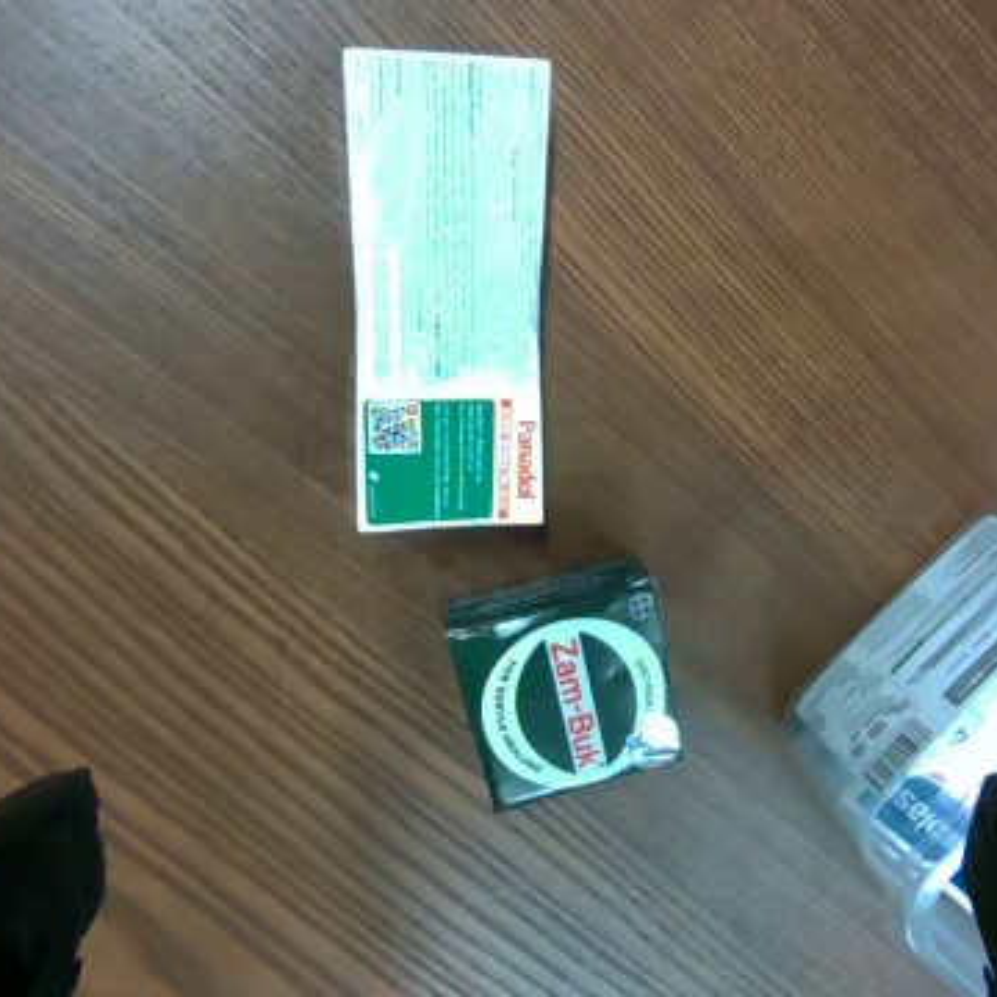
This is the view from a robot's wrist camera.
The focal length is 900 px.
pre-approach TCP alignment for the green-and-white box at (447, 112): Left by 0.02 m and up by 0.06 m.
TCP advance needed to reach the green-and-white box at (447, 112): 0.17 m.
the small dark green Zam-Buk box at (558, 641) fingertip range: 0.16 m.
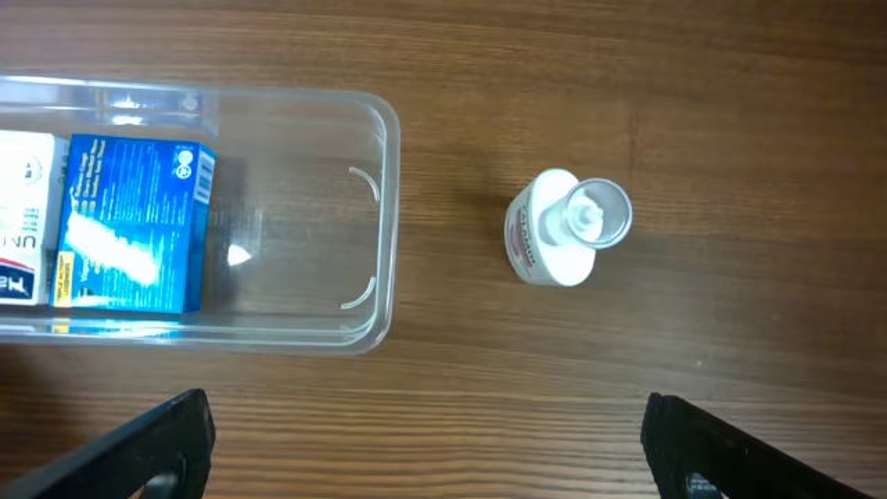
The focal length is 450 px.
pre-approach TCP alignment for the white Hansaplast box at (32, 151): Left by 0.25 m and up by 0.01 m.
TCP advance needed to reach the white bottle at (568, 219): 0.11 m.
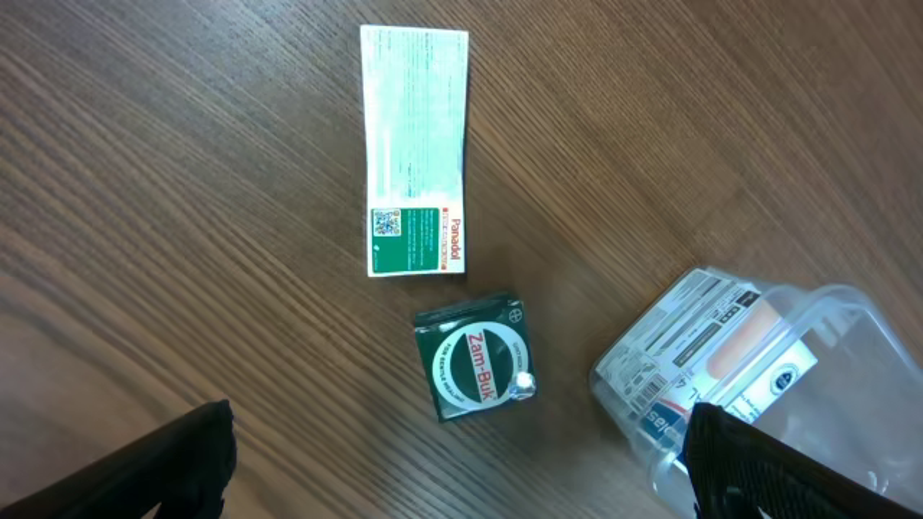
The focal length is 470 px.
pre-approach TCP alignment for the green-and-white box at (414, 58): Left by 0.02 m and up by 0.06 m.
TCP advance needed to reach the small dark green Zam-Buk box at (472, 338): 0.14 m.
